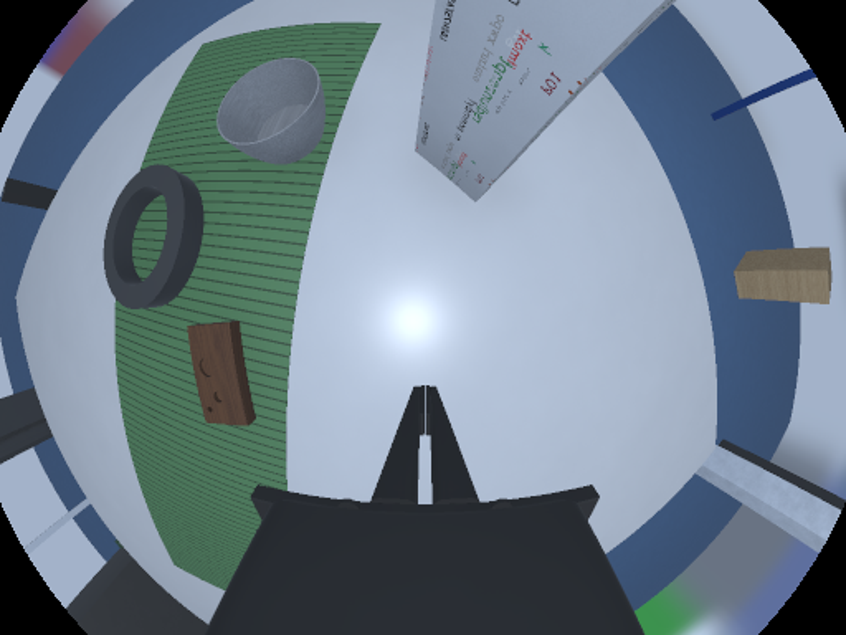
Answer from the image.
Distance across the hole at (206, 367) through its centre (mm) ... 14 mm
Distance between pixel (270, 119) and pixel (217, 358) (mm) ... 173 mm
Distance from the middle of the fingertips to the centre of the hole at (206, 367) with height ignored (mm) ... 146 mm
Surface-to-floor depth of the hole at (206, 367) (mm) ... 3 mm
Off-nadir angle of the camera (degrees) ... 7°
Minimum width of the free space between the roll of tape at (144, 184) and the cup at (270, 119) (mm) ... 51 mm
